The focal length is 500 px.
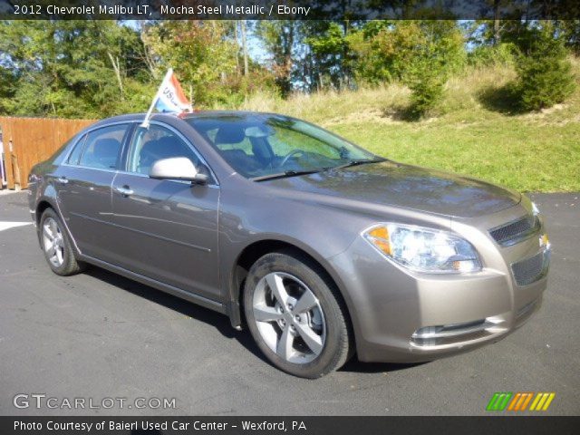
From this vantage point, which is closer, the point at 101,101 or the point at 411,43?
the point at 411,43

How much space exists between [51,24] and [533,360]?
37.1m

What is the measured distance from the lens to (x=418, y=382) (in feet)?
9.79

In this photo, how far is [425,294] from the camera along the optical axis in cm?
253

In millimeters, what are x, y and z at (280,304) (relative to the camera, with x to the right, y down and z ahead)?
(-58, 530, 3080)

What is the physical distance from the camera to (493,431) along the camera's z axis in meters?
2.53

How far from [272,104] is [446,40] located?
11061 millimetres

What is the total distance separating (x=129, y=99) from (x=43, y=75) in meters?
6.26

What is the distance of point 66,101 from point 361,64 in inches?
771

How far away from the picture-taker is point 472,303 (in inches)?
102

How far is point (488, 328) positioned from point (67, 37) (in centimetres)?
3698

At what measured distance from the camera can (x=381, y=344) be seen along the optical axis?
270 cm

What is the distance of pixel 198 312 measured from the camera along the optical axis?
4.22m

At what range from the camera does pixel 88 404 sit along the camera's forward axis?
9.49 feet

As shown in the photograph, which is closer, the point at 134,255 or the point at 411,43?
the point at 134,255

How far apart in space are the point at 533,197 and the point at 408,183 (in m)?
6.04

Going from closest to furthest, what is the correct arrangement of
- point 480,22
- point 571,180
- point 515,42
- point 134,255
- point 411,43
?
point 134,255 < point 571,180 < point 515,42 < point 411,43 < point 480,22

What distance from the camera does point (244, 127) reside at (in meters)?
4.05

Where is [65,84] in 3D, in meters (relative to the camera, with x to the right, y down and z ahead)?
(-15.28, -9.04, 34.28)

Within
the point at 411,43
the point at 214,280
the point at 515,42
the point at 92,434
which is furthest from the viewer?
the point at 411,43

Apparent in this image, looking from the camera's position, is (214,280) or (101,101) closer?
(214,280)

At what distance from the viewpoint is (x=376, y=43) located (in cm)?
2786

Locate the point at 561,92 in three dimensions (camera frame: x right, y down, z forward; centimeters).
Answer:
(715, -328, 1327)
